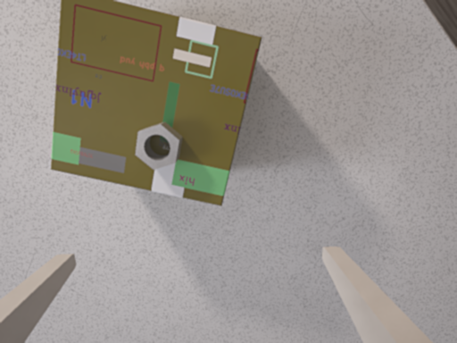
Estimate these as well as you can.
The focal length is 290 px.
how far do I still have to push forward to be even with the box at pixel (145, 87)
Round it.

5 cm

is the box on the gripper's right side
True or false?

False

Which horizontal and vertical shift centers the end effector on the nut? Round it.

3 cm left, then 3 cm up

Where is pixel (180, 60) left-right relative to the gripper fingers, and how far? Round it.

1 cm left

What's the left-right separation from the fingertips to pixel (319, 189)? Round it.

8 cm right

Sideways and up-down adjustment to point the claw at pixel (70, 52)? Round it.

6 cm left, then 8 cm up

